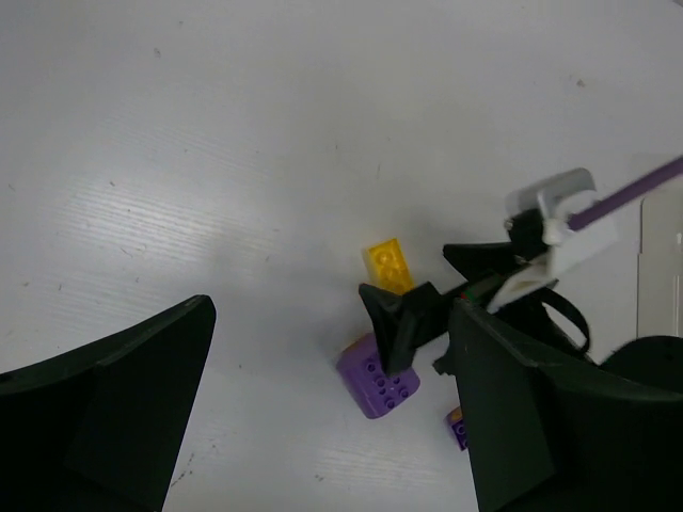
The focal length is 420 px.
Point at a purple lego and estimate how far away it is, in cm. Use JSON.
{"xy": [378, 394], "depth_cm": 35.6}
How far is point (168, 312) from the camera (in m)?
0.124
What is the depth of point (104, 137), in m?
0.334
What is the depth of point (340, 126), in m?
0.387
